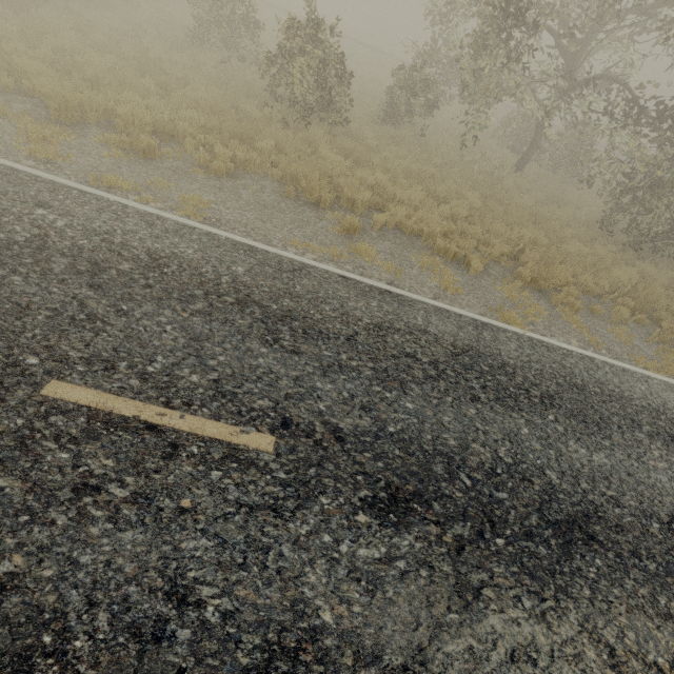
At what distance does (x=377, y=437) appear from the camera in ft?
12.8

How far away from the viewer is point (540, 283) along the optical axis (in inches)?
332

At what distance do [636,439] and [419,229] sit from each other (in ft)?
19.9

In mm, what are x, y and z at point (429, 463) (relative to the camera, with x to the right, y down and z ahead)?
(1060, 1459, 3875)

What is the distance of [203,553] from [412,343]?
12.5 feet

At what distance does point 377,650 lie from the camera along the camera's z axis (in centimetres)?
263

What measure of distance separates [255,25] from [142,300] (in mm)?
16044

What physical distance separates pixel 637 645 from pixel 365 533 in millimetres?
2824

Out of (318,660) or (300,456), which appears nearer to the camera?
(318,660)

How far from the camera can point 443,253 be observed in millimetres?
8195

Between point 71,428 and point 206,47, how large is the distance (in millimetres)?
16341

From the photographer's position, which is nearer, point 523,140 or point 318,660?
point 318,660

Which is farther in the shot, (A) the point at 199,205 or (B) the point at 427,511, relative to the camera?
(A) the point at 199,205

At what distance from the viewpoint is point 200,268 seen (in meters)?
5.06

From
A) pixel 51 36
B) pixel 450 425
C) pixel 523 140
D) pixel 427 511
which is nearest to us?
pixel 427 511

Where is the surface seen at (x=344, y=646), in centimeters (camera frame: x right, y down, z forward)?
(6, 238, 259)

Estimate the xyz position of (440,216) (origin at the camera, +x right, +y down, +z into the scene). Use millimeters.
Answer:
(2912, -3385, 9461)

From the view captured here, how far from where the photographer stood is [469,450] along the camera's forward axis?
4180mm

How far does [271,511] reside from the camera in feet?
10.1

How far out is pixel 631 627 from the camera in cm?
332

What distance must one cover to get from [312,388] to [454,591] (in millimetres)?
2417

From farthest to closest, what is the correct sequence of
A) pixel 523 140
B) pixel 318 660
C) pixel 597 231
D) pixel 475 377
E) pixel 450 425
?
pixel 523 140, pixel 597 231, pixel 475 377, pixel 450 425, pixel 318 660

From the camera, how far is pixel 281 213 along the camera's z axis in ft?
24.1
